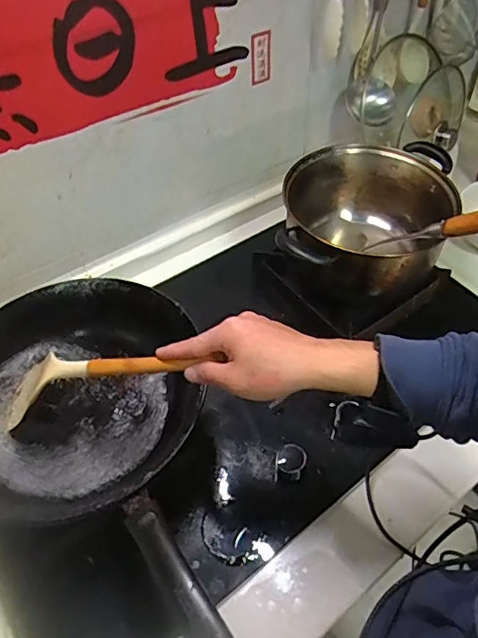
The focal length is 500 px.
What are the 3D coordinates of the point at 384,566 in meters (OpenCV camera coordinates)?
(0.168, 0.283, 0.579)

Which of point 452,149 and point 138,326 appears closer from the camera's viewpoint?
point 138,326

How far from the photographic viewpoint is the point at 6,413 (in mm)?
625

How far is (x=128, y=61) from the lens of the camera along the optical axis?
64.0 cm

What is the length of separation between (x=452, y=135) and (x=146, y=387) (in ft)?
2.243

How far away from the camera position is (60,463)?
1.970ft

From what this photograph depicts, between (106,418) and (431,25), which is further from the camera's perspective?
(431,25)

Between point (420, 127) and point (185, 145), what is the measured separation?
0.438m

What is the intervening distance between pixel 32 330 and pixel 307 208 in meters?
0.450

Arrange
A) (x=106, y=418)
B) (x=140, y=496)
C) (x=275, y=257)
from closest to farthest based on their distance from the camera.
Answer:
(x=140, y=496) → (x=106, y=418) → (x=275, y=257)

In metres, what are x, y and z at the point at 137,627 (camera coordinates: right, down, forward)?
(-0.107, 0.331, 0.570)

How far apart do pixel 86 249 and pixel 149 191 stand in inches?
5.19

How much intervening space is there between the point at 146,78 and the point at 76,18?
0.376ft

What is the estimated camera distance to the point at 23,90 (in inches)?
23.49

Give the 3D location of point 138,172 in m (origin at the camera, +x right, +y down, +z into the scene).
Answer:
(-0.149, -0.222, 0.763)

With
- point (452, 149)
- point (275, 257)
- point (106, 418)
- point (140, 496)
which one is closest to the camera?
point (140, 496)

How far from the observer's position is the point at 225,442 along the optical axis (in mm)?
674

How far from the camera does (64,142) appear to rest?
0.667 m

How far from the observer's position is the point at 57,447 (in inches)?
24.15

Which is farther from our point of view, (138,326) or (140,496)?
(138,326)

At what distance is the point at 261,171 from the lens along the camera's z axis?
91.1cm

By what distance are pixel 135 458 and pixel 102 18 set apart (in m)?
0.512

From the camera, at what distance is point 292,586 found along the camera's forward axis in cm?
57.7
